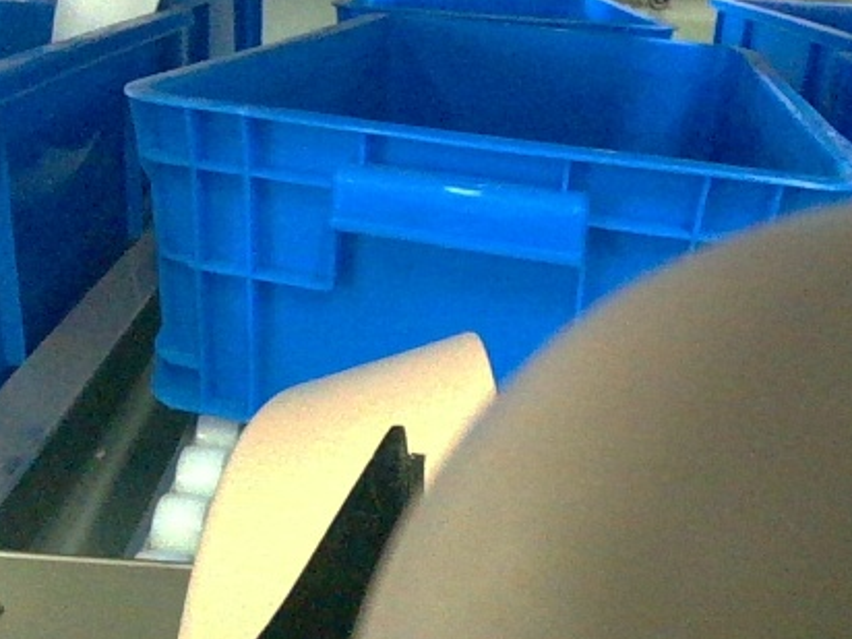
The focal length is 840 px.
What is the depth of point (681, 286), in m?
0.071
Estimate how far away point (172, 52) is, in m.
0.646
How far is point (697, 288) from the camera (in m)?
0.070
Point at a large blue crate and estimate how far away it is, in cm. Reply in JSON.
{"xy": [387, 185], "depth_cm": 32.9}
